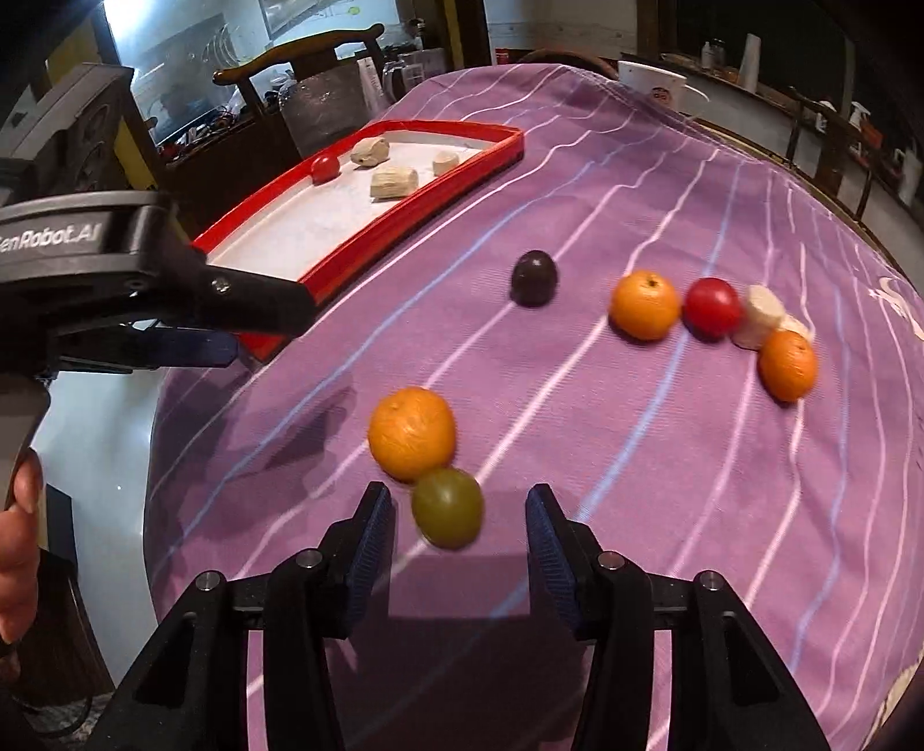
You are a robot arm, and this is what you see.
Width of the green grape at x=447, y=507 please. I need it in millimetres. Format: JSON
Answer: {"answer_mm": 25}
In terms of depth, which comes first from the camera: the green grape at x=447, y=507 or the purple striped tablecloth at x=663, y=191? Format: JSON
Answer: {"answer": "green grape"}
